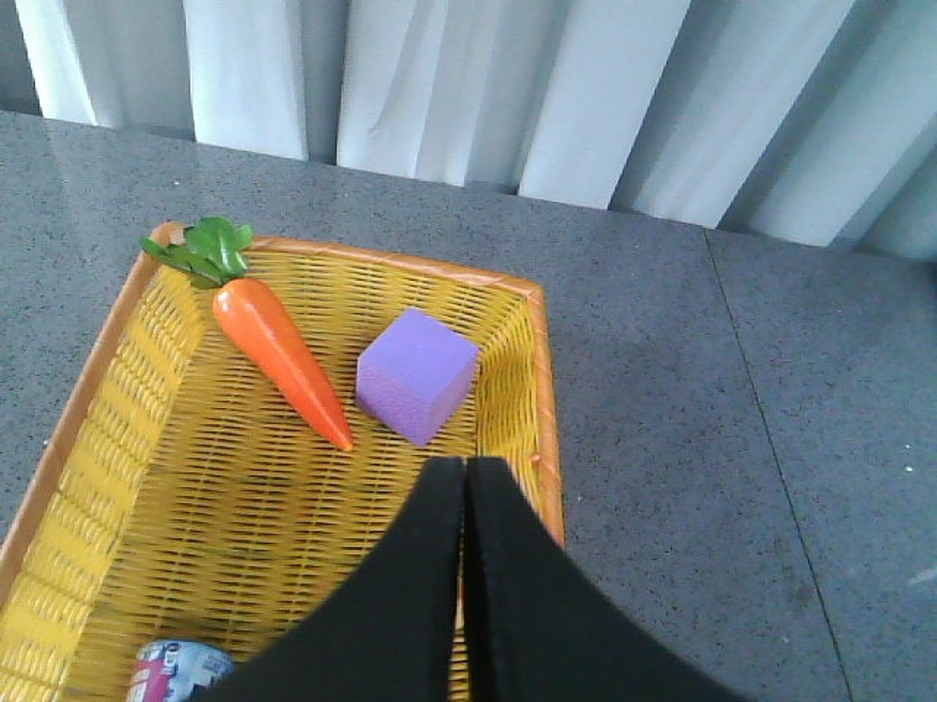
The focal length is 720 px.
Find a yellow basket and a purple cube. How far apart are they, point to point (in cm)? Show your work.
Yellow basket: pixel (186, 512), depth ~ 44.5 cm
Purple cube: pixel (417, 366), depth ~ 47.8 cm
Gap in the image plane ~ 16.5 cm
Depth gap = 47.8 - 44.5 = 3.3 cm
Distance = sqrt(gap in the image plane**2 + depth gap**2) = sqrt(16.5**2 + 3.3**2) = 16.8 cm
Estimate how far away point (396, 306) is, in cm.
55.0
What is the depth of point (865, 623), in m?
0.50
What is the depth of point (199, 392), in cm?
50.0
